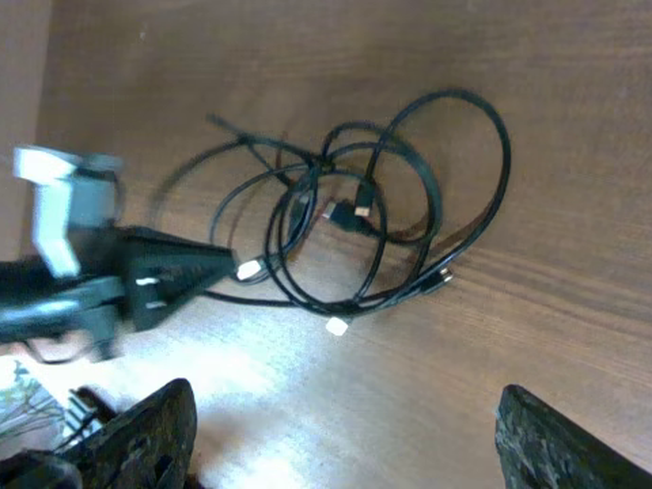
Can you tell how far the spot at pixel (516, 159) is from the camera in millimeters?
317 mm.

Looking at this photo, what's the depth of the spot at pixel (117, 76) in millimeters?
718 mm.

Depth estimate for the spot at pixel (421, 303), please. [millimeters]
360 mm.

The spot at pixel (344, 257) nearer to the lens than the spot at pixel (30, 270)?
No.

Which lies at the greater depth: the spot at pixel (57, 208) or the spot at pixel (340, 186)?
The spot at pixel (340, 186).

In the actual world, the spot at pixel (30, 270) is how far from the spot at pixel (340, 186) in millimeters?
251 mm.

